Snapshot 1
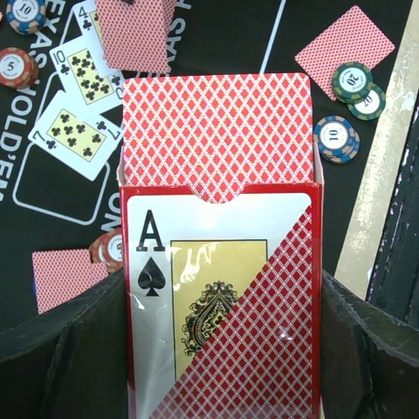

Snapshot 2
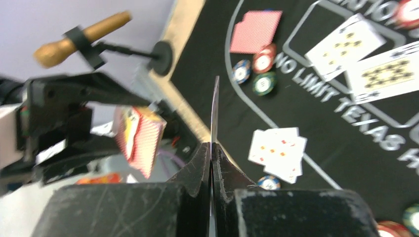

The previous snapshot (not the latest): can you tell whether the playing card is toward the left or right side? left
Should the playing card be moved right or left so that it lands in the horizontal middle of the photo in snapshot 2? left
